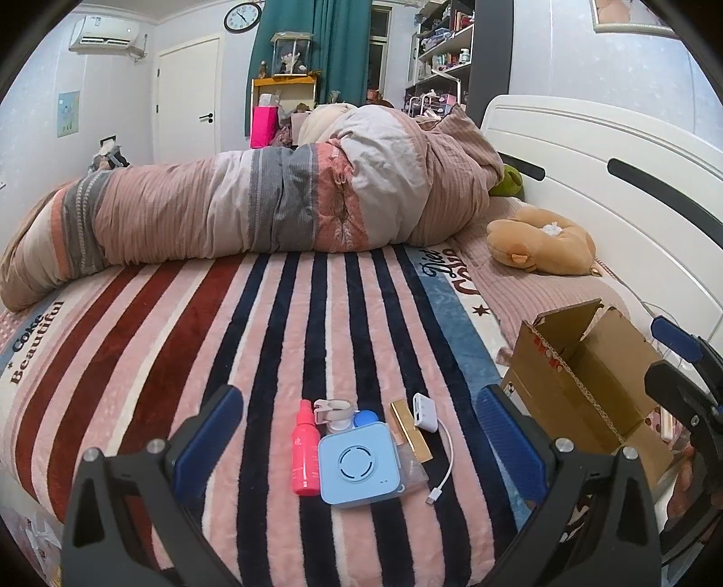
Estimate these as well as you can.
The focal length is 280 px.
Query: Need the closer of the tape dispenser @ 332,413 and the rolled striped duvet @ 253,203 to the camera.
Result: the tape dispenser
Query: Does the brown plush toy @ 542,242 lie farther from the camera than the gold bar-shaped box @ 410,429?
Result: yes
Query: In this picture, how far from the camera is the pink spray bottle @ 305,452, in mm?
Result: 256 mm
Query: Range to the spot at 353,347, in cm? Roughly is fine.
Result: 42 cm
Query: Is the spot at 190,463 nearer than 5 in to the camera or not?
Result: yes
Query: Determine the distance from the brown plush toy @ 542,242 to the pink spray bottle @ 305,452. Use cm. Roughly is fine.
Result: 57 cm
